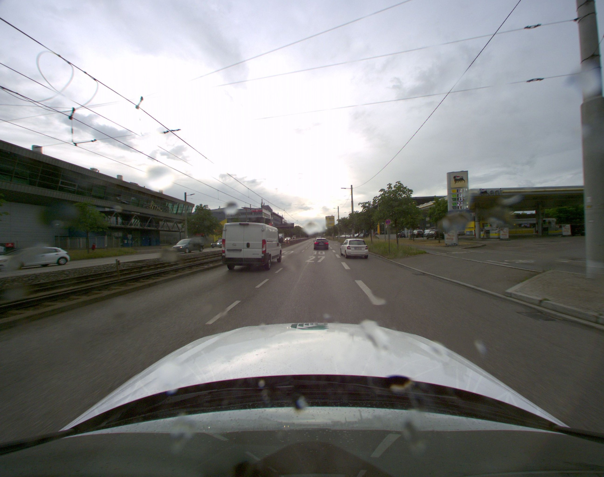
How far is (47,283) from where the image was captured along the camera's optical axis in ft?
29.9

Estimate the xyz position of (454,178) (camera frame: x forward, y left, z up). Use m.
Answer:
(21.53, -14.15, 5.52)

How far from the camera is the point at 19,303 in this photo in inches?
232

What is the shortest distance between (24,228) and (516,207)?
3306 inches

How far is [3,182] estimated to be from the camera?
31625mm

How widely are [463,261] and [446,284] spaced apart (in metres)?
5.74

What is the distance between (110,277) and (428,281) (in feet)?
43.8

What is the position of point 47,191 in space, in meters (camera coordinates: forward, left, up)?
(37.28, 42.63, 7.39)

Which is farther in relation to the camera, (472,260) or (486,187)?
(486,187)

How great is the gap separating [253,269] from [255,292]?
4516 millimetres

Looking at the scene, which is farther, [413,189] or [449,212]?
[449,212]

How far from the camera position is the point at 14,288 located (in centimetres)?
814

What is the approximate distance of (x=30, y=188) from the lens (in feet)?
114

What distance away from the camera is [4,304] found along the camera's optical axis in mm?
6091

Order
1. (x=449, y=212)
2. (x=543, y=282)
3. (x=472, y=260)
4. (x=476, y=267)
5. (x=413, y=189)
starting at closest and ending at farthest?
(x=543, y=282), (x=476, y=267), (x=472, y=260), (x=413, y=189), (x=449, y=212)

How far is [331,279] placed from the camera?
8.43 m

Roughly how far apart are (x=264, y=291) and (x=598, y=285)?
8.54 metres

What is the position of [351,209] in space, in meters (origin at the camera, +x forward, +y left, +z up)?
(43.72, -8.84, 5.32)

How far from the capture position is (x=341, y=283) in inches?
304

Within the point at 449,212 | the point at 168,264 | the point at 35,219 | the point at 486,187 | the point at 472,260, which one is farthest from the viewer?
the point at 35,219

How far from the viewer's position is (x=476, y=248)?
18.1 meters

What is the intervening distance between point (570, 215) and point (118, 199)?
301 feet

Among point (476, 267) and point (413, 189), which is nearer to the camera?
point (476, 267)
